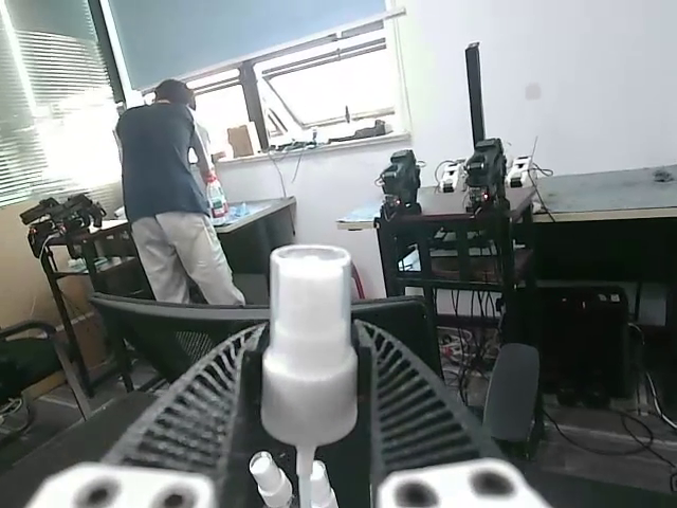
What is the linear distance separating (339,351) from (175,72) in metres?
2.629

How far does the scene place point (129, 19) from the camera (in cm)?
248.4

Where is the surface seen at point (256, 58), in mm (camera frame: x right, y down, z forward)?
(-344, -866, 2192)

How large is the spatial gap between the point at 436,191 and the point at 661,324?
2.804ft

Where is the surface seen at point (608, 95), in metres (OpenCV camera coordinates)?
(0.861, -0.473, 1.490)

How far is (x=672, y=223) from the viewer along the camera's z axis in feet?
4.580

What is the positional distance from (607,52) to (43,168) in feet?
8.171

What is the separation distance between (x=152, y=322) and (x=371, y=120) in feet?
5.322

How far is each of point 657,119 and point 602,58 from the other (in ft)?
0.808

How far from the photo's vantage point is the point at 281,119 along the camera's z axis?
7.408ft

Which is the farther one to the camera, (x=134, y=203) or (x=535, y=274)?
(x=134, y=203)

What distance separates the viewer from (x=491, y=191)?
1099 mm

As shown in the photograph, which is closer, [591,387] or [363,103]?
[591,387]

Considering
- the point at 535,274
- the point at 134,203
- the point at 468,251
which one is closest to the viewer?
the point at 468,251

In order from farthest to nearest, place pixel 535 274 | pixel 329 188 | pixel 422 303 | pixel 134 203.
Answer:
pixel 329 188 → pixel 134 203 → pixel 535 274 → pixel 422 303

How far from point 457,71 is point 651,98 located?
0.610 meters

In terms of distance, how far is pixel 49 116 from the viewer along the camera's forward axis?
2.443m

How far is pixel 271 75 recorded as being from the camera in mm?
2212

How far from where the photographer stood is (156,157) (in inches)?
67.91

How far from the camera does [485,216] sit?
3.654 feet

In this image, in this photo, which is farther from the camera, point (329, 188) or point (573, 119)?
point (329, 188)

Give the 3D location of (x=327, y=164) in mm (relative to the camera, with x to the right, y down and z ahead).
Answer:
(-20, -378, 2161)

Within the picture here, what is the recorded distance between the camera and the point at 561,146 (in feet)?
5.275
